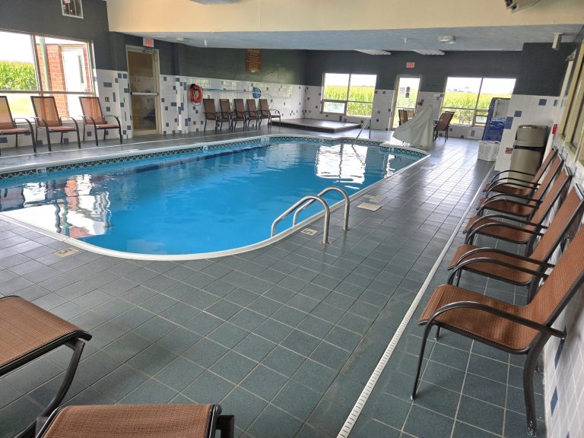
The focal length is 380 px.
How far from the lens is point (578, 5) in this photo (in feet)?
14.4

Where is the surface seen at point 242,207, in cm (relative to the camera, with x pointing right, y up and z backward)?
(-73, 18, -568)

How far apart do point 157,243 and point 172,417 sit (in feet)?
11.2

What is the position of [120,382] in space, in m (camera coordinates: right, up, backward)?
(-0.83, -0.79, -1.84)

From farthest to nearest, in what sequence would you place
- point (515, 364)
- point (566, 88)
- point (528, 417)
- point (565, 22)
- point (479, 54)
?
1. point (479, 54)
2. point (566, 88)
3. point (565, 22)
4. point (515, 364)
5. point (528, 417)

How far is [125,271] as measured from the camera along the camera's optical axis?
2.88 m

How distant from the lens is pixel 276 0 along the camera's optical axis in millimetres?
6316

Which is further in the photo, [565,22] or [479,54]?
[479,54]

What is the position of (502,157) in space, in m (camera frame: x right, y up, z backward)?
(3.87, 1.13, -7.00)

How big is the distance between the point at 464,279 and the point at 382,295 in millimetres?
744

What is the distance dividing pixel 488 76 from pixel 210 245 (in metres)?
11.8

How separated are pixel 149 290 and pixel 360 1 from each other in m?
5.27

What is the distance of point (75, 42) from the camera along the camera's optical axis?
774 centimetres

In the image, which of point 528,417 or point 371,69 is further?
point 371,69

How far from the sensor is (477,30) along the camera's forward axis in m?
5.33

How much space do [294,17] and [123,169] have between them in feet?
13.4

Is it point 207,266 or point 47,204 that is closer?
point 207,266

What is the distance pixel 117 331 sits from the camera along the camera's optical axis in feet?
7.23

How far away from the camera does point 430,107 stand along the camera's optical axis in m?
9.43

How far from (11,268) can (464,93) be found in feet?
44.4

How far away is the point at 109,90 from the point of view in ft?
27.5

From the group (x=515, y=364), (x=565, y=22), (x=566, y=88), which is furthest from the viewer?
(x=566, y=88)

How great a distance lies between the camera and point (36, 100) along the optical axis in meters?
6.96
